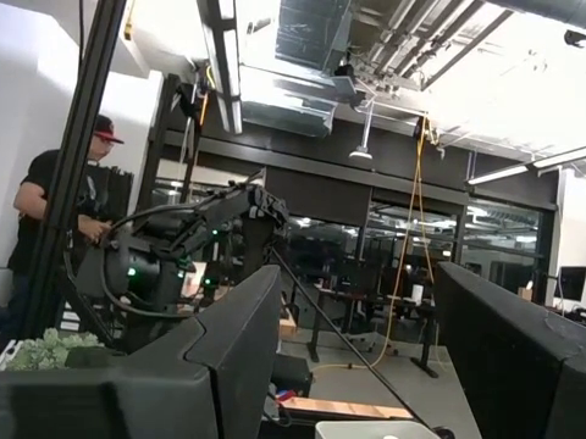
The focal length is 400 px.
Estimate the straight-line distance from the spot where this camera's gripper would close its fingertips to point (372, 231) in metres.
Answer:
4.653

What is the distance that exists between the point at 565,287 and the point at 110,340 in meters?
4.683

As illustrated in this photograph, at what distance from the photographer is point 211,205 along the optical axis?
22.74 inches

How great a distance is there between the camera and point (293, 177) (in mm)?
4708

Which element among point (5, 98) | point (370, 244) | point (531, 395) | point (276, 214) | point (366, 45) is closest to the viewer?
point (531, 395)

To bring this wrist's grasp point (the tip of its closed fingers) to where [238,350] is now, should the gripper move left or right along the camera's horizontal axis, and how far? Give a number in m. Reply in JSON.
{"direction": "left", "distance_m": 0.030}

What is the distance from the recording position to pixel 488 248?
465.7cm

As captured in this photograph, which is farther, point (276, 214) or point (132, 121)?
point (132, 121)

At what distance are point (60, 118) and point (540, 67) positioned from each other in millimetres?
3900

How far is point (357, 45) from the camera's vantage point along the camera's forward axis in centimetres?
338.0

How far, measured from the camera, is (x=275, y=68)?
3659 millimetres

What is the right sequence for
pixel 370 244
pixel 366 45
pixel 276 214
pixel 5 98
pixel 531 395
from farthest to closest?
pixel 370 244
pixel 366 45
pixel 5 98
pixel 276 214
pixel 531 395

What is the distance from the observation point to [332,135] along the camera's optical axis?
15.726 ft

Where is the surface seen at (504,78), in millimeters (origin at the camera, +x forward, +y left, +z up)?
(3310, -1870, 1247)

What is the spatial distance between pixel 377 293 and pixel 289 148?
2004 mm

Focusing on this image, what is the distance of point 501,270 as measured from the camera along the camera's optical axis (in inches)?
182.03

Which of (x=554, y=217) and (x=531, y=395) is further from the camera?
(x=554, y=217)

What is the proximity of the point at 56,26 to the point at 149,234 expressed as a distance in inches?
135.22

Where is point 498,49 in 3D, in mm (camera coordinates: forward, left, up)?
(3009, -1651, 1369)

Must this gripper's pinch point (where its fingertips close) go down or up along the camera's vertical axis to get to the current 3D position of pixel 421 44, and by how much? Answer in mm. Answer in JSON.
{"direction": "up", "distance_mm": 1449}

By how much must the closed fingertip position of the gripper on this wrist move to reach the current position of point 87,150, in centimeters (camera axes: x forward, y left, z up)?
(63.5, 38.8, 14.2)

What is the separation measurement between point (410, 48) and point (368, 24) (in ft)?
1.406

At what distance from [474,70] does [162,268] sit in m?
3.602

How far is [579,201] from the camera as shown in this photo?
435.0 centimetres

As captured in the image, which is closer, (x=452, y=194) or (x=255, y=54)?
(x=255, y=54)

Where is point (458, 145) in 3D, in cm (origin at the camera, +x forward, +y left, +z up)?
(477.4, -207.3, 92.6)

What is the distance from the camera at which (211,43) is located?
284.8 centimetres
